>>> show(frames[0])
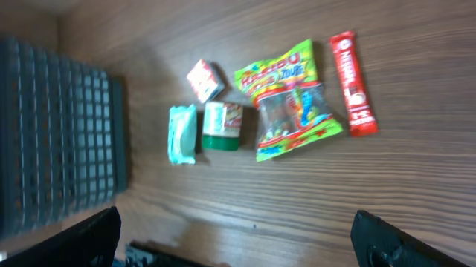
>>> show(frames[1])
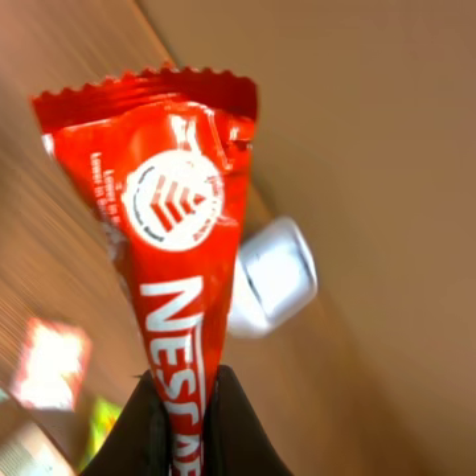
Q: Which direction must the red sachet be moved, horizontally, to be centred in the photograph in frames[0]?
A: left
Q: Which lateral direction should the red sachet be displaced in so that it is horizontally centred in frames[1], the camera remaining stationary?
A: right
